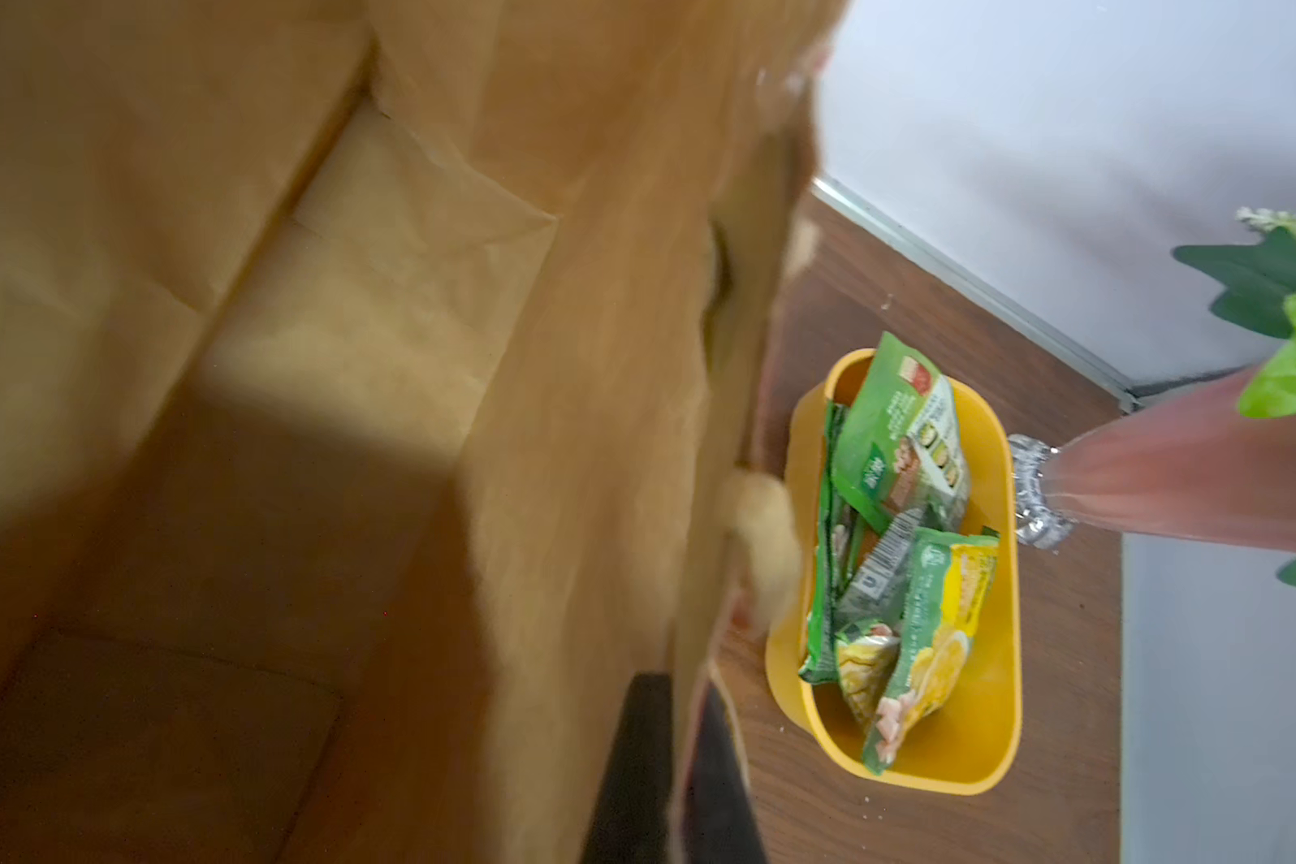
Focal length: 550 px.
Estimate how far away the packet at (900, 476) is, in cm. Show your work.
Real size ~ 12.6 cm
Edge pixels: (876, 531), (944, 377)
Apparent size = sqrt((944 - 876)**2 + (531 - 377)**2) = 168 px
Depth = focal length * real size / apparent size = 550 * 12.6 / 168 = 41.2 cm
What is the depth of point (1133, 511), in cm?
37.7
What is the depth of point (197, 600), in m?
0.262
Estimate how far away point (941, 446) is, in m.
0.407
